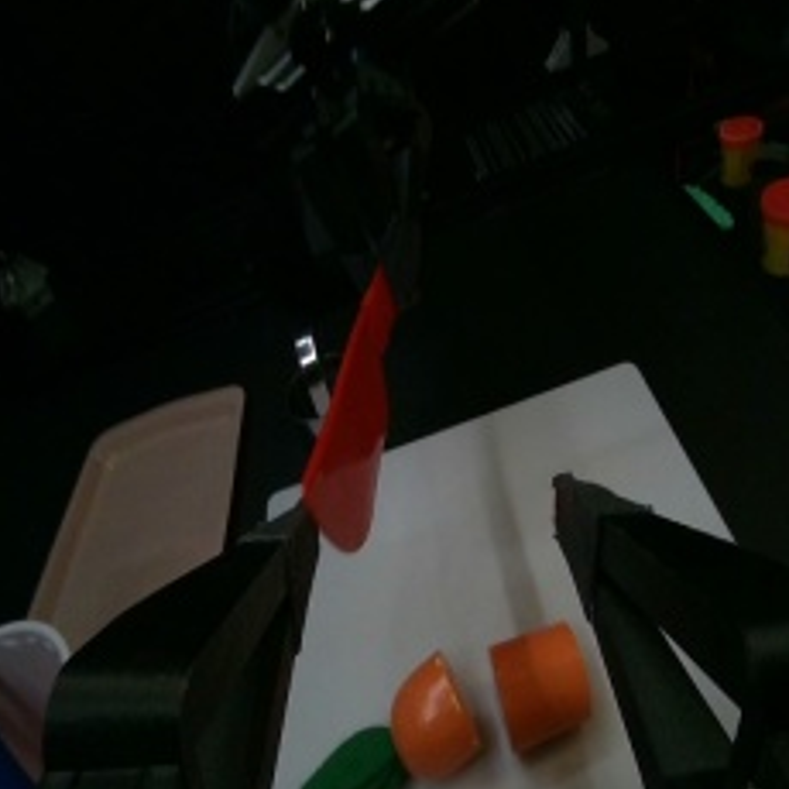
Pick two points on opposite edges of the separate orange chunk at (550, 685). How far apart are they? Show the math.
Real size ≈ 4.4 cm
Edges: (502, 702), (589, 673)
Apparent size = √((589 − 502)² + (702 − 673)²) = 92 px
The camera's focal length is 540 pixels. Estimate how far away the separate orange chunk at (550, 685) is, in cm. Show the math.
Depth = focal length × real size / apparent size = 540 × 4.4 / 92 = 25.8 cm
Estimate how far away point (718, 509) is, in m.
0.327
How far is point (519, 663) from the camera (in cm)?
26.1
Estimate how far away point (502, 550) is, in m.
0.345
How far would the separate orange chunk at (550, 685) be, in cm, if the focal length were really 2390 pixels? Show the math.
Depth = focal length × real size / apparent size = 2390 × 4.4 / 92 = 114.3 cm
